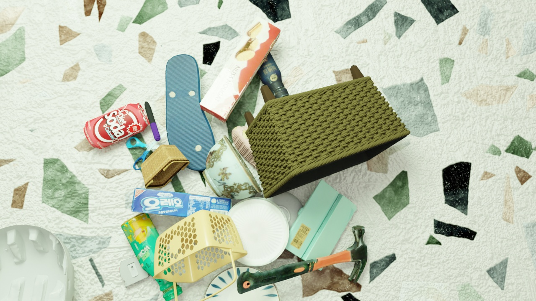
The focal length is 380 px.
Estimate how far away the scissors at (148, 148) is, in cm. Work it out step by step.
Opposite edges: (126, 144), (159, 145)
Actual size parallel to the image plane ≈ 8.3 cm
Size in the image = √((159 − 126)² + (145 − 144)²) = 33 px
Depth = focal length × actual size / size in the image = 380 × 8.3 / 33 = 95.6 cm
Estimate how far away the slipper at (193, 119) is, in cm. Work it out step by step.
Opposite edges: (173, 56), (198, 170)
Actual size parallel to the image plane ≈ 29.5 cm
Size in the image = √((198 − 173)² + (170 − 56)²) = 117 px
Depth = focal length × actual size / size in the image = 380 × 29.5 / 117 = 95.8 cm
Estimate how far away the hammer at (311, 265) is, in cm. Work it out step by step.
Opposite edges: (238, 293), (363, 241)
Actual size parallel to the image plane ≈ 31.2 cm
Size in the image = √((363 − 238)² + (293 − 241)²) = 135 px
Depth = focal length × actual size / size in the image = 380 × 31.2 / 135 = 87.8 cm
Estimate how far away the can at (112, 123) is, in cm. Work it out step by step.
Opposite edges: (86, 138), (145, 113)
Actual size parallel to the image plane ≈ 15.9 cm
Size in the image = √((145 − 86)² + (138 − 113)²) = 64 px
Depth = focal length × actual size / size in the image = 380 × 15.9 / 64 = 94.4 cm
